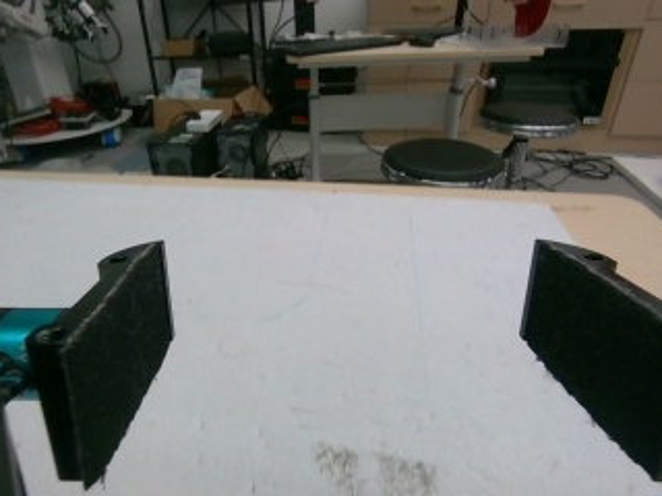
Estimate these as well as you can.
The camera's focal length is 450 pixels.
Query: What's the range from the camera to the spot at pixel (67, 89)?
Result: About 2.7m.
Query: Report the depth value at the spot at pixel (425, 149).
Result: The spot at pixel (425, 149) sits about 1.3m away.
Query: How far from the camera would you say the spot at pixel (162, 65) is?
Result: It's 3.0m away.
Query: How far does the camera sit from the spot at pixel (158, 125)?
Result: Somewhere near 2.5m.
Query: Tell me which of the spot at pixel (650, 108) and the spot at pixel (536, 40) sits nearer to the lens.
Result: It looks like the spot at pixel (536, 40) is nearer.
